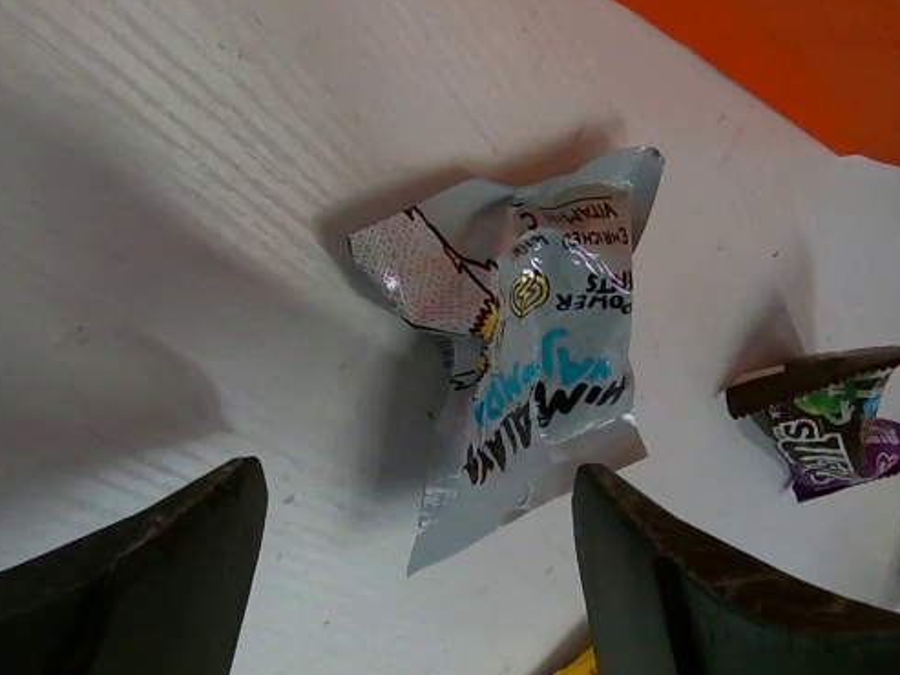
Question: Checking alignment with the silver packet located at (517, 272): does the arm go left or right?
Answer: right

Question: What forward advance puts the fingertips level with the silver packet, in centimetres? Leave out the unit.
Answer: 4.9

